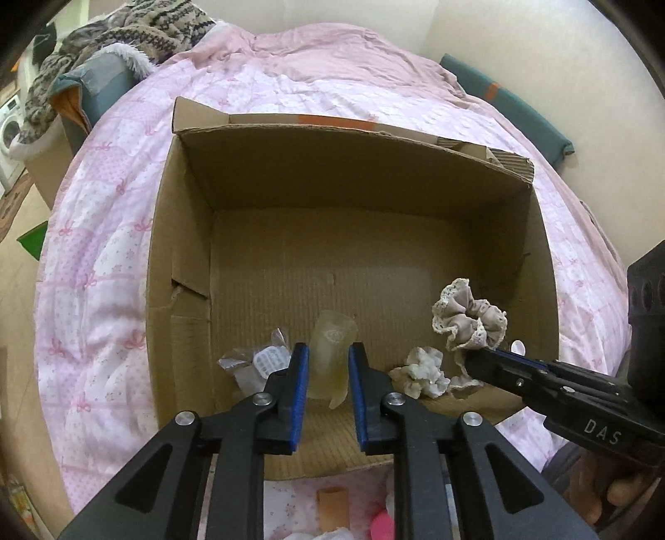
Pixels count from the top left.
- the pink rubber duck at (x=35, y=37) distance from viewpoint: Not in the image.
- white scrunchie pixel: (x=422, y=371)
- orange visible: No.
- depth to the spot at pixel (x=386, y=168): 168 mm.
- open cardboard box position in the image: (x=184, y=258)
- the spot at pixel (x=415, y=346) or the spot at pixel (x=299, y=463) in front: The spot at pixel (x=299, y=463).
